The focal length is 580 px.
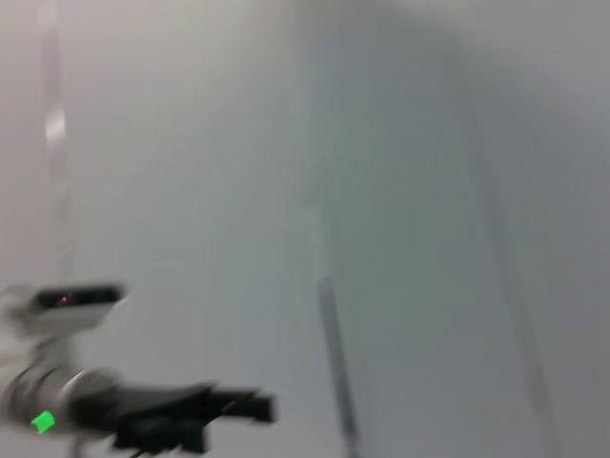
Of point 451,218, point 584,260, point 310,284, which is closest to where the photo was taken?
point 584,260

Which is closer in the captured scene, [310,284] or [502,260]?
[502,260]

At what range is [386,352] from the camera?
83.4 centimetres

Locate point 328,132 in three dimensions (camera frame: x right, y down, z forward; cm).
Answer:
(2.7, -15.7, 92.4)

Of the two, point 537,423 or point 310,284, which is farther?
point 310,284

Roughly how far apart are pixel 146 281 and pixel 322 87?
1.323 feet

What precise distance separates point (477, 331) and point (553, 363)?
0.10 meters

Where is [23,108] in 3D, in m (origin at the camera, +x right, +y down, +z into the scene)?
(-0.401, -0.170, 0.811)

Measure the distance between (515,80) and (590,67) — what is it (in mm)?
86

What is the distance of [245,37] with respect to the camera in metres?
0.93

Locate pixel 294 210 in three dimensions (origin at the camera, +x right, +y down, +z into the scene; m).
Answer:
(-0.027, -0.033, 0.940)

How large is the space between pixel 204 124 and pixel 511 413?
1.954ft

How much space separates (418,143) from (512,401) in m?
0.34

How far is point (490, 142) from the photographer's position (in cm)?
68.2

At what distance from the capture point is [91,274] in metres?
0.81

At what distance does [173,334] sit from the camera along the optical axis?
836 millimetres

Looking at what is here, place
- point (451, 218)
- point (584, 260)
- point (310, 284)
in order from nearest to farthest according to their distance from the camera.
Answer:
point (584, 260) → point (451, 218) → point (310, 284)

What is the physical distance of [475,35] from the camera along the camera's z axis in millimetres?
696

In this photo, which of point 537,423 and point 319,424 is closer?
point 537,423

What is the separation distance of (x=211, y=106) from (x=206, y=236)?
205 mm

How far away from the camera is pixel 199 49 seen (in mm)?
914

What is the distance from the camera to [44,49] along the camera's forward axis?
839 millimetres

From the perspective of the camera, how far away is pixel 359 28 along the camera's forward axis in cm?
84.3
